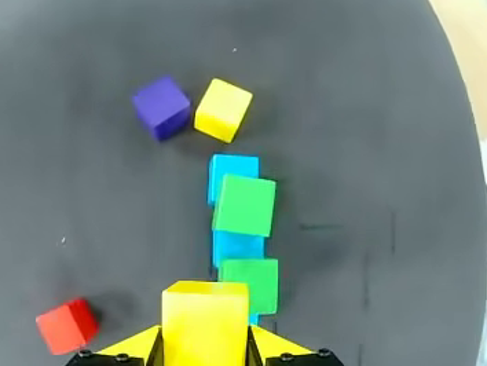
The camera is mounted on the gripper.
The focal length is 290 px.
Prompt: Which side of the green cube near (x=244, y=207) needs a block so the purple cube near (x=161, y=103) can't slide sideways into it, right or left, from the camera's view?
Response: left

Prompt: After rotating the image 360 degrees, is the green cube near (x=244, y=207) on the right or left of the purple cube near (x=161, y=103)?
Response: right

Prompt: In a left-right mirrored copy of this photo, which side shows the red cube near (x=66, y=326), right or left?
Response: right

